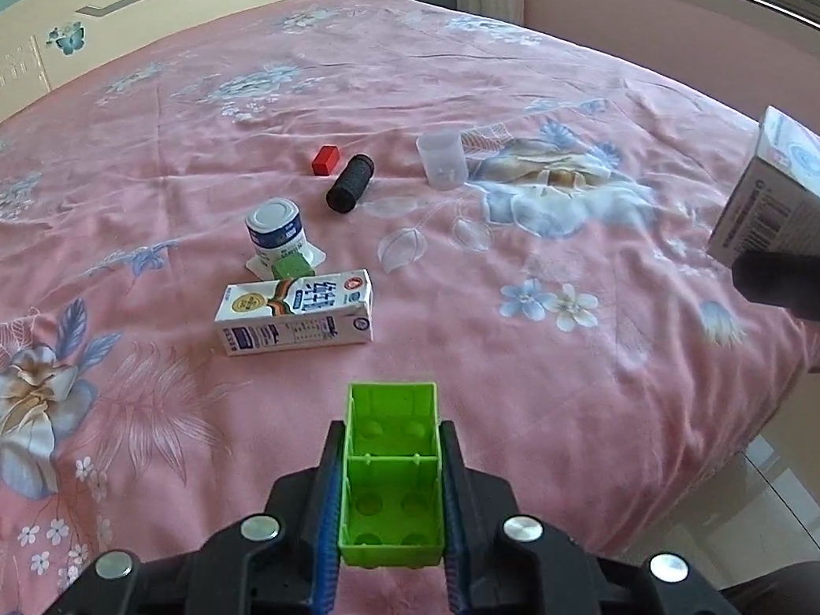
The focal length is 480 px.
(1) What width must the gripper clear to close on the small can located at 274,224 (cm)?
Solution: Close to 5.0 cm.
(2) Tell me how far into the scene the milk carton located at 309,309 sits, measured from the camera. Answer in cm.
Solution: Somewhere near 35.7 cm.
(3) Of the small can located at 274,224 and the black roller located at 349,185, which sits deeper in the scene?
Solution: Probably the black roller.
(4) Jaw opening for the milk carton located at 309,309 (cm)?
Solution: Looks like 5.5 cm.
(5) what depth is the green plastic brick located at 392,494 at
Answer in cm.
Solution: It's about 10.4 cm away.
